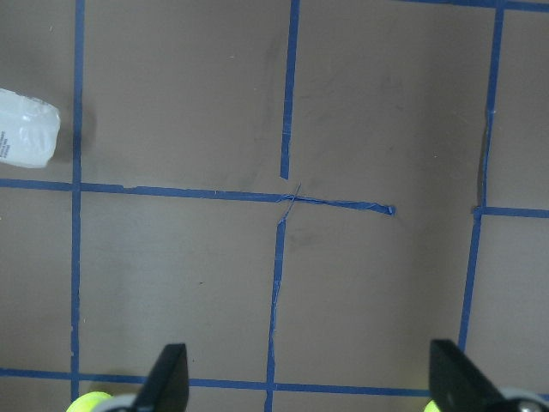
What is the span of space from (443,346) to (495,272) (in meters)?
0.415

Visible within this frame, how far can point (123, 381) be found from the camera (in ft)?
1.650

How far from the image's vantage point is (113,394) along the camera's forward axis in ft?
1.657

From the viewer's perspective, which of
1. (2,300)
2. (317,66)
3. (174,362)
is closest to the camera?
(174,362)

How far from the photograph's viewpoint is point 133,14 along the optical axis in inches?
17.49

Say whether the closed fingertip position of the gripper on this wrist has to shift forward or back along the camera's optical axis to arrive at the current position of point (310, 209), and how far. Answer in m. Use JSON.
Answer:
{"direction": "forward", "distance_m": 0.317}

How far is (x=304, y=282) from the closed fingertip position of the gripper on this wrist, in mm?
332

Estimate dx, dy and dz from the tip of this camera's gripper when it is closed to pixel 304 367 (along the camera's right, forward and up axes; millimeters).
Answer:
(25, 345, -146)

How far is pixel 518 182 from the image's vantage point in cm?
47.7

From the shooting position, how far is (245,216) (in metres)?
0.477

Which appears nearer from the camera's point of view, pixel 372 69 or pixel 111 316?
pixel 372 69

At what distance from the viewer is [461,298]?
19.54 inches

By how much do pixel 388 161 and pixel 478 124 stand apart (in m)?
0.114

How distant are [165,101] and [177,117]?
22mm

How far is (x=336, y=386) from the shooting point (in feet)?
1.672

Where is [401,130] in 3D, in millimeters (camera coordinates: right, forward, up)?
(148, 467, 90)

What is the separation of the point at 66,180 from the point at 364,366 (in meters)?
0.431

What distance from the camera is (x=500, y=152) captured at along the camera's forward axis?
472 millimetres

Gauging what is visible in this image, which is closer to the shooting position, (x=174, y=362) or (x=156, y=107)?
(x=174, y=362)

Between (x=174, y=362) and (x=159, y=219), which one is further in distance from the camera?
(x=159, y=219)

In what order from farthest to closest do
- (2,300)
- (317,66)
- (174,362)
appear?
(2,300)
(317,66)
(174,362)

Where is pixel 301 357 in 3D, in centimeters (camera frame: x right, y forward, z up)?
(3.3, 50.3, -19.0)

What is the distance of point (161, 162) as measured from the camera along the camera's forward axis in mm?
467

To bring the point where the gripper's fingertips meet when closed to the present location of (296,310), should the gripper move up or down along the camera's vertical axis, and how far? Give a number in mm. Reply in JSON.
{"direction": "down", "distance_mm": 70}

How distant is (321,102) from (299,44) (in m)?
0.069

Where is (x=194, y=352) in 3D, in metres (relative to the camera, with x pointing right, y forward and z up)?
(-0.102, 0.499, -0.182)

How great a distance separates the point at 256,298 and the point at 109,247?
0.615 feet
